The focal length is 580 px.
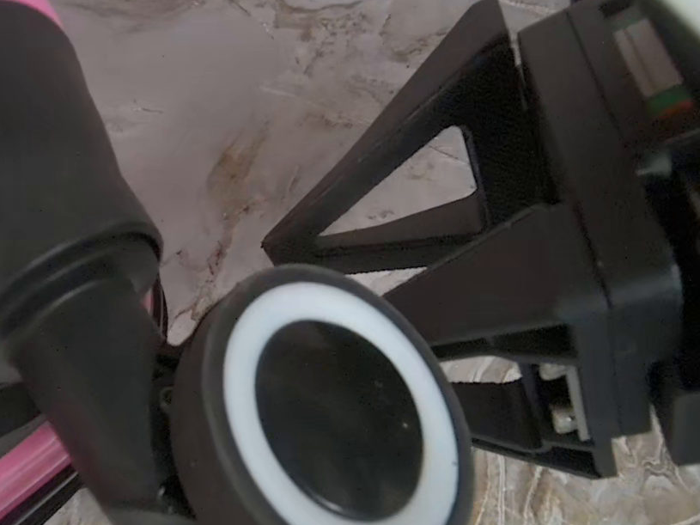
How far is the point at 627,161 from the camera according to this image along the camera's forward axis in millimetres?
124

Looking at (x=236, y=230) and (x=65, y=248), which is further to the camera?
(x=236, y=230)

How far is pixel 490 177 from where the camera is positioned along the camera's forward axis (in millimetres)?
163

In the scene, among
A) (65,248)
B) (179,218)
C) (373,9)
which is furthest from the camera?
(373,9)

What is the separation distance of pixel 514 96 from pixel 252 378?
100 millimetres

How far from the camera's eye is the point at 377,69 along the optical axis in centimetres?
40.1

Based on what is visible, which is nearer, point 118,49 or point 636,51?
point 636,51

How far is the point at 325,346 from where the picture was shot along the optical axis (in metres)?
0.100

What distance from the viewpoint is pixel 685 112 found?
0.127 meters

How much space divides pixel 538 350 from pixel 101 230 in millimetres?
87

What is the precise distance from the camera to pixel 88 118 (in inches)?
4.18

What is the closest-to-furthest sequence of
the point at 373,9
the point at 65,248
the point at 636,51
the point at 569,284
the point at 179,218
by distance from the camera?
the point at 65,248 < the point at 569,284 < the point at 636,51 < the point at 179,218 < the point at 373,9

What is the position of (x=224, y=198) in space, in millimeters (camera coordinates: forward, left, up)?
(337, 75, 34)

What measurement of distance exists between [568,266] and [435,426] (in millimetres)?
36

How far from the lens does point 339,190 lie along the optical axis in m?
0.162

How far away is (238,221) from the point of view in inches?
13.17

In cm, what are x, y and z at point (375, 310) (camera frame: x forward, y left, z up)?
(11.1, -0.4, -0.9)

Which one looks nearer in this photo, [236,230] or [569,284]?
[569,284]

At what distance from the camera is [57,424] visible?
0.286ft

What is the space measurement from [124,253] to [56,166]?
0.018 metres

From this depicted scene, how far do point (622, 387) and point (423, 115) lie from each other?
0.241 ft

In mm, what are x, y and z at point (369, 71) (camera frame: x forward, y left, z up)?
(398, -7, 109)

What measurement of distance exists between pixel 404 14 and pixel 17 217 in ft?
1.225
